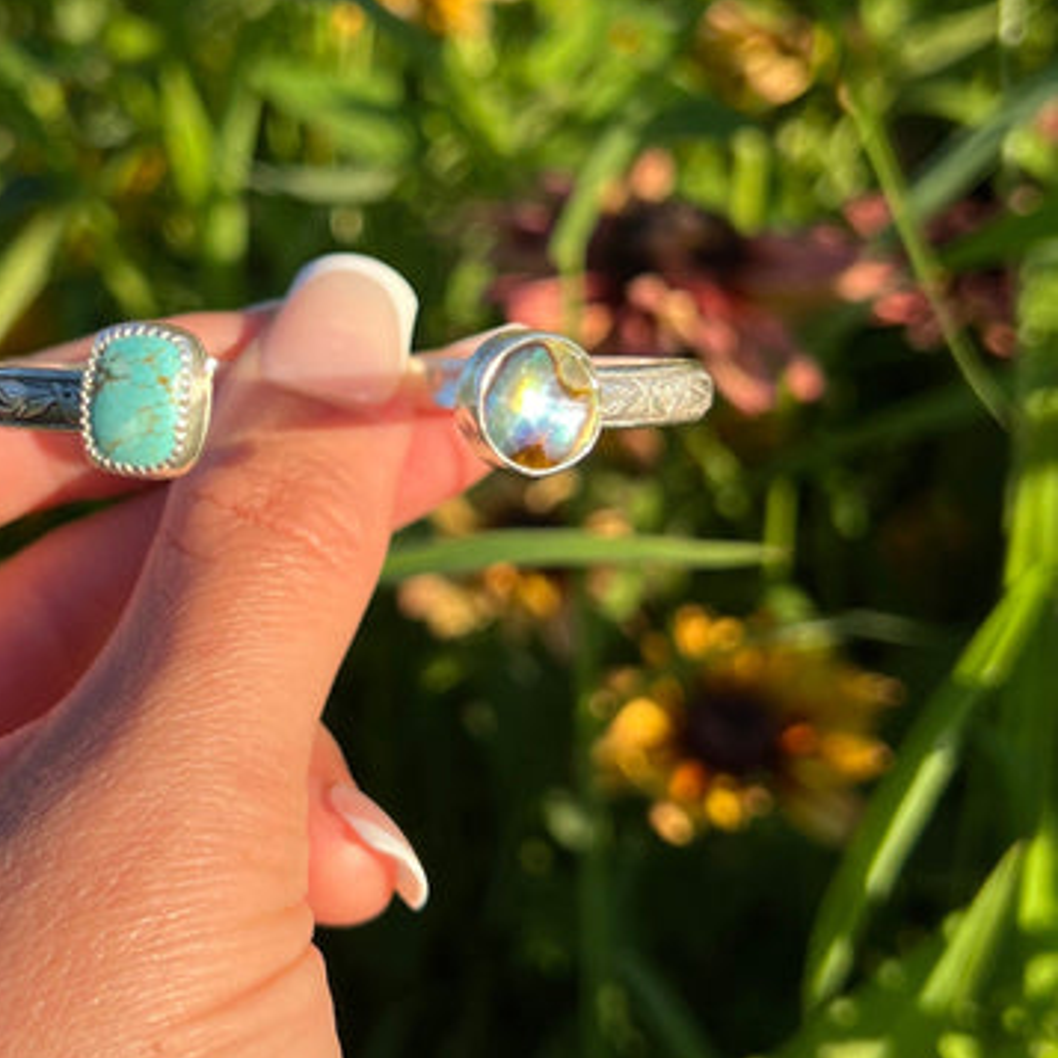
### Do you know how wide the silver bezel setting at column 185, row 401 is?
~1.1 centimeters

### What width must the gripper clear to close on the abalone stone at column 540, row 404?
~1.2 centimeters

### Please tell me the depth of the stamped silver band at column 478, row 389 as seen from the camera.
~20.5 centimeters

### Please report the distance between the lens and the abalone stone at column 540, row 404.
~20.5 centimeters

